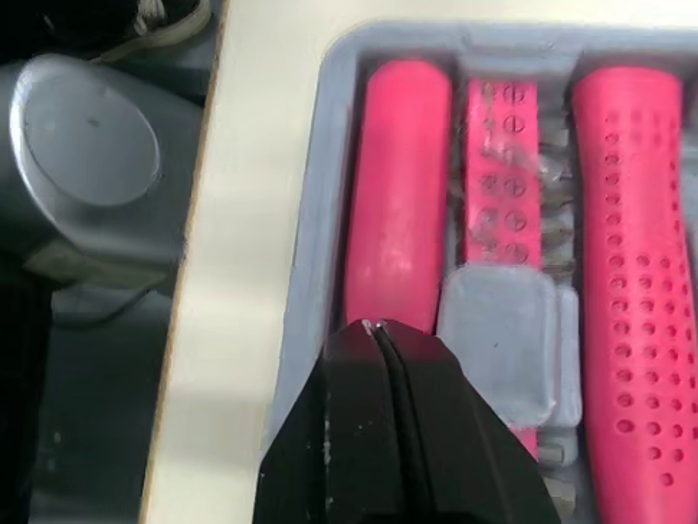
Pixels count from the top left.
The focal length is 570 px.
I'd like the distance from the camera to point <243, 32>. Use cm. 16.7
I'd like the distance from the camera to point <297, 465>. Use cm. 6.2
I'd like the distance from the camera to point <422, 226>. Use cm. 11.5
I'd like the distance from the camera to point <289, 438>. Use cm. 6.6
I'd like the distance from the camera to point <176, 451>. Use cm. 12.8
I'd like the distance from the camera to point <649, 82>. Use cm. 12.7
